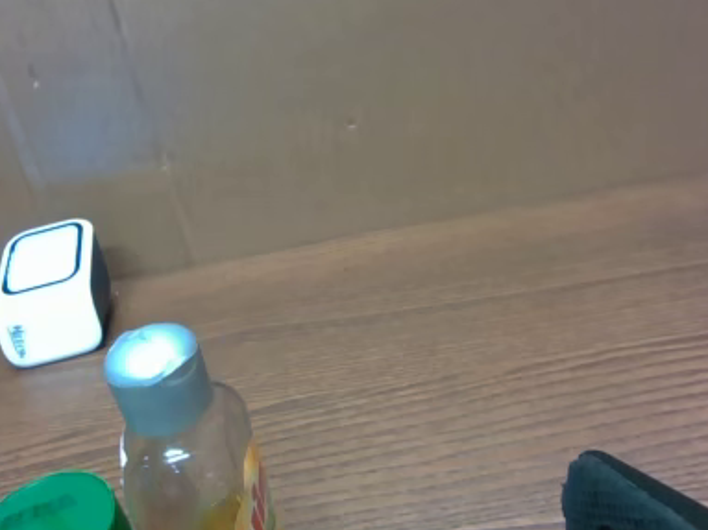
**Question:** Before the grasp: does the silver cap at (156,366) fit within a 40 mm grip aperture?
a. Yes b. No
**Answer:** a. Yes

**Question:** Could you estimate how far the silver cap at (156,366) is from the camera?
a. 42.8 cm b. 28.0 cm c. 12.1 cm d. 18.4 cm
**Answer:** d. 18.4 cm

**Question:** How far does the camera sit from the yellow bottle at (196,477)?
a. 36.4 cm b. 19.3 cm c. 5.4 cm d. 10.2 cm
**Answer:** b. 19.3 cm

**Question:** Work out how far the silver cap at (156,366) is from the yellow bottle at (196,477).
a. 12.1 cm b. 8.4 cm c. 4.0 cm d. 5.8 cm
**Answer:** c. 4.0 cm

